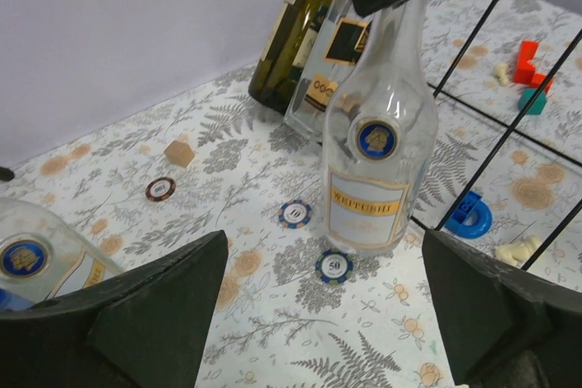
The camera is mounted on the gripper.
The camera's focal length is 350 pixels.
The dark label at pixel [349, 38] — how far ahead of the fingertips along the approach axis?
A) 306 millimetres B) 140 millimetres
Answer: A
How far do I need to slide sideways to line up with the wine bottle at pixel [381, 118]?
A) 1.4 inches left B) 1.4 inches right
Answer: B
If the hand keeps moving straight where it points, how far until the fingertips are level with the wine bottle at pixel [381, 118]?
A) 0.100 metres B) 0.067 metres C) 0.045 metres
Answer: A
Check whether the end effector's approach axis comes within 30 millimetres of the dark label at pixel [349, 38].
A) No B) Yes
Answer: A
